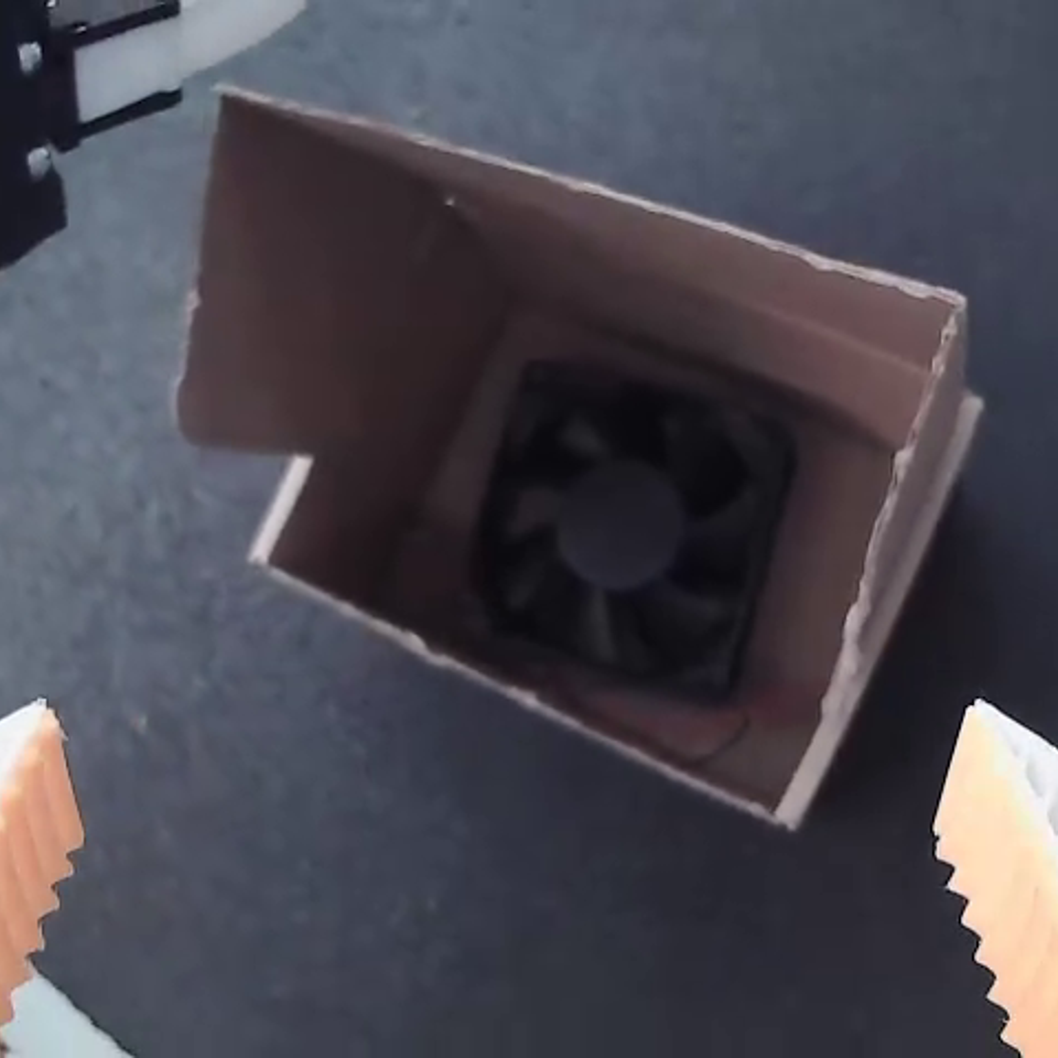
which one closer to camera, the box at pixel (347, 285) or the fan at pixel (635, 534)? The box.
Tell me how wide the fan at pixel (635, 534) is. About 9.3 centimeters.
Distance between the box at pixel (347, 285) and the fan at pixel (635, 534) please About 12.2 centimeters.
